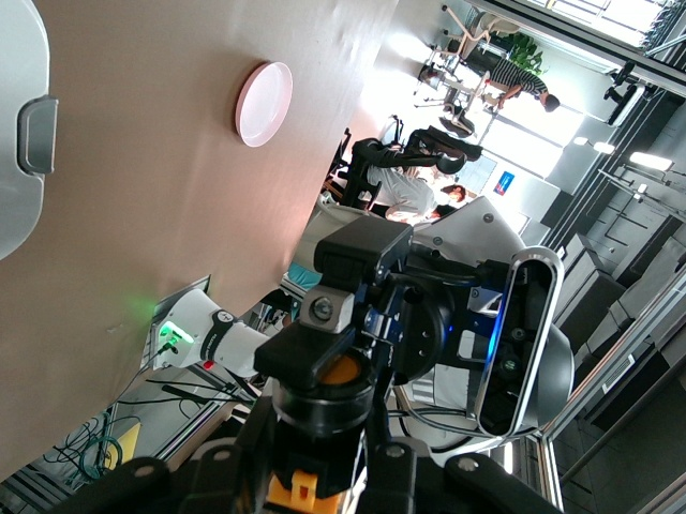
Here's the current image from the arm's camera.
closest between the surface at (543, 302) and the surface at (89, 406):
The surface at (543, 302).
the surface at (21, 150) camera distance:
34.3 cm.
the surface at (215, 228) camera distance:
102.9 cm.
